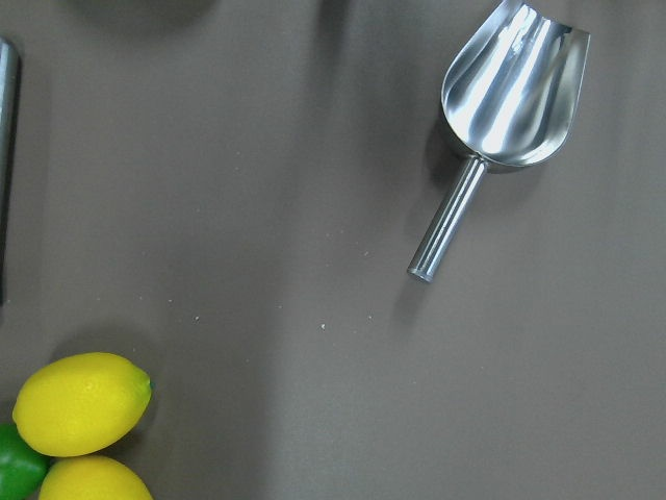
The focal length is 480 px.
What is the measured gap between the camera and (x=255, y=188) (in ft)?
1.232

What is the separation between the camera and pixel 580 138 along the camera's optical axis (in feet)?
1.247

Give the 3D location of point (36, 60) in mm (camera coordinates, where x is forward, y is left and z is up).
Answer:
(376, 233, 147)

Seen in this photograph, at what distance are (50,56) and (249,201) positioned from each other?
19.4cm

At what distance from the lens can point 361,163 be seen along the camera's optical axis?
14.84 inches

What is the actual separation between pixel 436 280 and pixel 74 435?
27.6 centimetres

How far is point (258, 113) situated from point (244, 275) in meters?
0.128

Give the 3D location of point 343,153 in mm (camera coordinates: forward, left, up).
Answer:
(377, -8, 74)

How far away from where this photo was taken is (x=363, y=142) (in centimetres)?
37.7

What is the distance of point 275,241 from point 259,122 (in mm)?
94

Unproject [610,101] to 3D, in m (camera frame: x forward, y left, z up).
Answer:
(0.381, -0.221, 0.117)

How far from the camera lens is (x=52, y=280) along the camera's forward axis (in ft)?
1.220

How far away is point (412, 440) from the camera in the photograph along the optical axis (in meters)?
0.373

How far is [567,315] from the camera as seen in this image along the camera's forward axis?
376 millimetres

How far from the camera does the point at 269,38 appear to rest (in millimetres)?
379

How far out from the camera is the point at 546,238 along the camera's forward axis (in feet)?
1.239

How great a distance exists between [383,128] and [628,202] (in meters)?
0.202

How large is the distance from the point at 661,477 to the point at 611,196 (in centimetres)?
22.5
